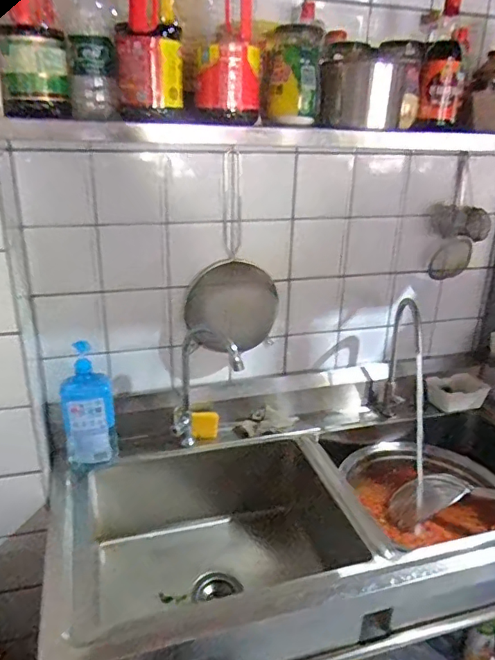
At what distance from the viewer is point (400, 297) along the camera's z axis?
1.411m

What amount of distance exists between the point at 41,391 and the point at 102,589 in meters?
0.461

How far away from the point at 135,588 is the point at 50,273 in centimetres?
73.0

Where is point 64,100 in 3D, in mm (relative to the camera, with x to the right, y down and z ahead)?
(-285, -357, 797)

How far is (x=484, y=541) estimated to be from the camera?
1.004 metres

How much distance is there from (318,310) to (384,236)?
25.4 centimetres

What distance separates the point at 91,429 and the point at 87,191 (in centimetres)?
50.9

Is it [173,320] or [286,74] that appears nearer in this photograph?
[286,74]

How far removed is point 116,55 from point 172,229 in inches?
16.76

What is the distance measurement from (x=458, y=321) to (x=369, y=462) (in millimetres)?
489

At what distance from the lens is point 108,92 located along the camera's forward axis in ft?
2.651

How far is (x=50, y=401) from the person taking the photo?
120.8cm

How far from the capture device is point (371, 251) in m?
1.333

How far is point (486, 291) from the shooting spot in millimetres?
1452

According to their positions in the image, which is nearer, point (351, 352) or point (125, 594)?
point (125, 594)

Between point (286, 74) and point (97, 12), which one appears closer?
point (97, 12)

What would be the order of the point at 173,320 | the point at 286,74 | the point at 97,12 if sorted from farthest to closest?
the point at 173,320
the point at 286,74
the point at 97,12

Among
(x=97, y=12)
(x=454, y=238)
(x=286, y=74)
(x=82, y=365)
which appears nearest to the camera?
(x=97, y=12)

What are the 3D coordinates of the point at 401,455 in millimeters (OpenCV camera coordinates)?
(403, 329, 1346)

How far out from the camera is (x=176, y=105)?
82.5 cm

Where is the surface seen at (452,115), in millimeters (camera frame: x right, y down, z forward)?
(404, -423, 1010)

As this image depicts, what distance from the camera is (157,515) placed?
1363 millimetres

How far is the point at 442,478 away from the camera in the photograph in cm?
122.0
